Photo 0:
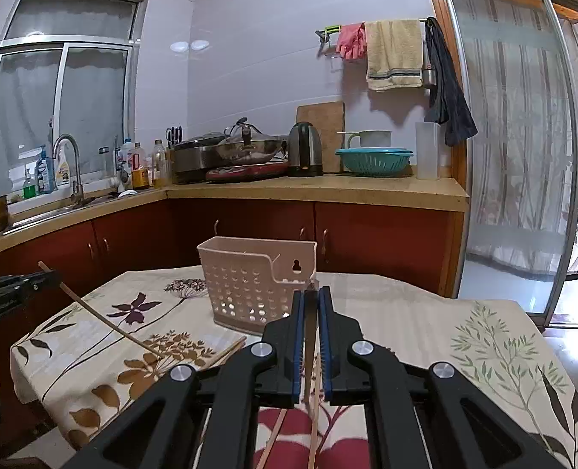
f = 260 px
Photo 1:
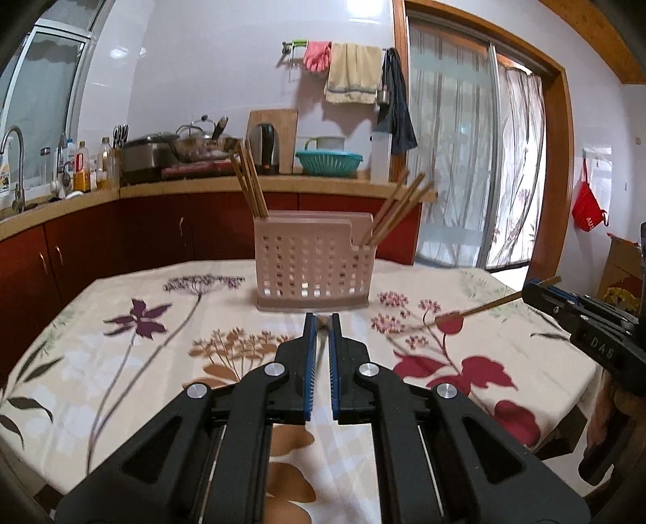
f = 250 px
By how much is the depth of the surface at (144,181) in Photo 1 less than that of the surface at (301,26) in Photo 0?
24.8 cm
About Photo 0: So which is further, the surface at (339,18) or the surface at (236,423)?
the surface at (339,18)
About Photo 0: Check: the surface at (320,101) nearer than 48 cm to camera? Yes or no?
no
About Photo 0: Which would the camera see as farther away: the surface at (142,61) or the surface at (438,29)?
the surface at (142,61)
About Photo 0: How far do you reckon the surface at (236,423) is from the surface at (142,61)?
approx. 200.2 cm
